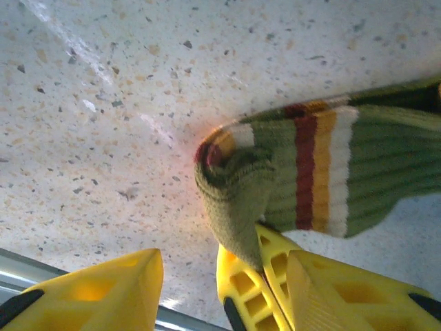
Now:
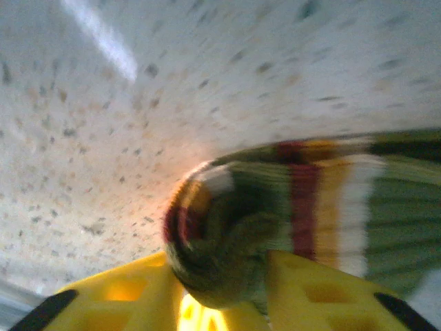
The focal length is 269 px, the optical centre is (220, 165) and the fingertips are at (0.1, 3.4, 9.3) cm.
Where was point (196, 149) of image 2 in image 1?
[218, 109]
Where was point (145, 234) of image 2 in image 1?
[172, 194]
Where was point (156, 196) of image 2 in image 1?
[184, 155]
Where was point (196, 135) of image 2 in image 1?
[218, 96]
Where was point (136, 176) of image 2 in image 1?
[168, 138]
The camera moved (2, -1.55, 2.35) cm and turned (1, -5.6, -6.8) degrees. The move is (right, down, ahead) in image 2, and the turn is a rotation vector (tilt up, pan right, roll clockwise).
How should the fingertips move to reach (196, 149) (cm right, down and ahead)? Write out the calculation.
Match in image 1: (218, 109)
Lens distortion: small
With the camera's turn undone = (218, 109) rotated by (-1, 5.6, 6.8) degrees = (251, 115)
Parallax in x = 251 - 196 = 55 px
Pixels from centre = 251 - 220 = 31 px
Depth = (focal length × move right - pixels from centre × move ahead) / parallax = (269 × 2 - 31 × 2.35) / 55 = (538 - 72.85) / 55 = 465.15 / 55 = 8.5 cm
Right of the camera = (x - centre x) × depth / focal length = (196 - 220) × 8.5 / 269 = -0.8 cm
Down from the camera = (y - centre y) × depth / focal length = (149 - 165) × 8.5 / 269 = -0.5 cm
Offset = (right, down, depth) - fingertips = (-0.8, -0.5, 8.5) - (0.1, 3.4, 9.3) = (-0.9, -3.9, -0.8) cm
Between the fingers? no
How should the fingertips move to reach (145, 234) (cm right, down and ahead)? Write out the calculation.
Match in image 1: (172, 194)
Lens distortion: small
With the camera's turn undone = (172, 194) rotated by (-1, 5.6, 6.8) degrees = (195, 194)
Parallax in x = 195 - 145 = 50 px
Pixels from centre = 195 - 220 = -25 px
Depth = (focal length × move right - pixels from centre × move ahead) / parallax = (269 × 2 - (-25) × 2.35) / 50 = (538 - (-58.75)) / 50 = 596.75 / 50 = 11.9 cm
Right of the camera = (x - centre x) × depth / focal length = (145 - 220) × 11.9 / 269 = -3.3 cm
Down from the camera = (y - centre y) × depth / focal length = (234 - 165) × 11.9 / 269 = 3.1 cm
Offset = (right, down, depth) - fingertips = (-3.3, 3.1, 11.9) - (0.1, 3.4, 9.3) = (-3.4, -0.3, 2.6) cm
Between the fingers? no
